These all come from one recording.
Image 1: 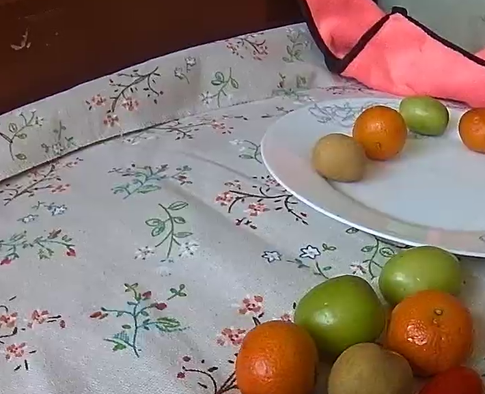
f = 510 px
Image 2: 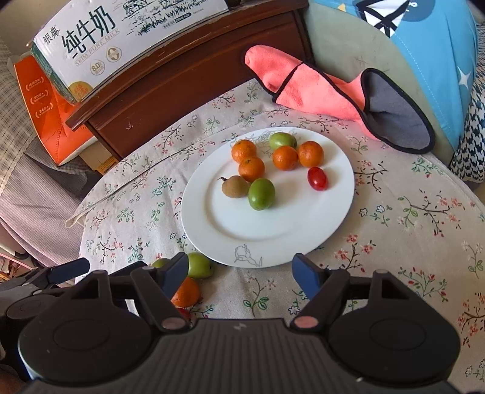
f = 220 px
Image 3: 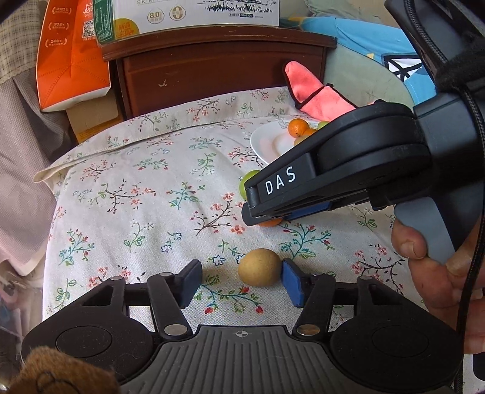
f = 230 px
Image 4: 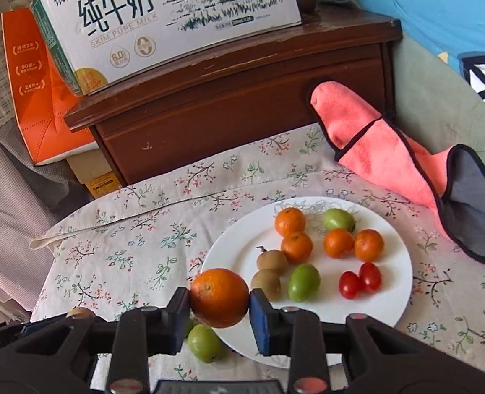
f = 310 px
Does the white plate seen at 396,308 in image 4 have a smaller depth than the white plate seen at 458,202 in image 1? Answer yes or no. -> Yes.
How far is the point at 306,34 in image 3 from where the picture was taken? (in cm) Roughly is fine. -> 35 centimeters.
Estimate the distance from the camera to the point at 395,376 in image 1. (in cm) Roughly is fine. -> 15 centimeters.
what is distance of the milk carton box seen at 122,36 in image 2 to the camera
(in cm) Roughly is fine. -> 28 centimeters.
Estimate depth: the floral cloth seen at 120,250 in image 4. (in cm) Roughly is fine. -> 40 centimeters.
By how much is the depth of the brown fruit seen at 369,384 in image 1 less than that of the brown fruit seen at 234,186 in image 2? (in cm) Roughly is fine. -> 11 centimeters.
